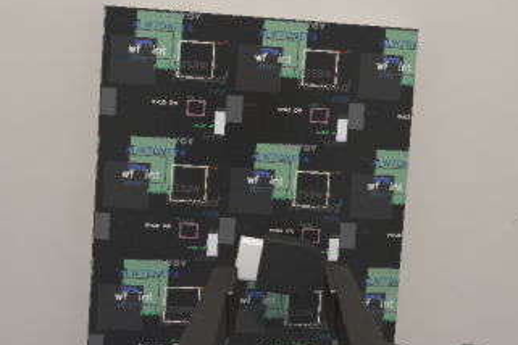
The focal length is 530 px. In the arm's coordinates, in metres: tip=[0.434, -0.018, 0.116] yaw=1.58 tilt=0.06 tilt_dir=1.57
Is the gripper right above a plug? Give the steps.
Plug: at (279, 263)
Where the gripper would land: (267, 188)
Error right in the picture ≈ 0.006 m
Error up in the picture ≈ -0.034 m
Picture right, in the arm's axes = (cos(yaw), sin(yaw)) = (cos(1.58), sin(1.58)) = (-0.009, 1.000)
Picture up, in the arm's axes = (-sin(yaw), cos(yaw)) = (-1.000, -0.009)
Move = error right × picture right + error up × picture up = 0.006 × (-0.009, 1.000) + (-0.034) × (-1.000, -0.009) = (0.034, 0.006) m
New position = tip + move = (0.434, -0.018) + (0.034, 0.006) = (0.468, -0.012) m
Distance to move = √(0.034² + 0.006²) = 0.035 m
Lined up (within 0.02 m)? 0.035 ≥ 0.02, so no
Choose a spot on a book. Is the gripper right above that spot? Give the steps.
Book: at (252, 168)
Where the gripper would land: (267, 188)
Error right in the picture ≈ -0.007 m
Error up in the picture ≈ 0.010 m
Picture right, in the arm's axes = (cos(yaw), sin(yaw)) = (cos(1.58), sin(1.58)) = (-0.009, 1.000)
Picture up, in the arm's axes = (-sin(yaw), cos(yaw)) = (-1.000, -0.009)
Move = error right × picture right + error up × picture up = -0.007 × (-0.009, 1.000) + 0.010 × (-1.000, -0.009) = (-0.010, -0.007) m
New position = tip + move = (0.434, -0.018) + (-0.010, -0.007) = (0.424, -0.025) m
Distance to move = √((-0.010)² + (-0.007)²) = 0.012 m
Lined up (within 0.02 m)? 0.012 < 0.02, so yes
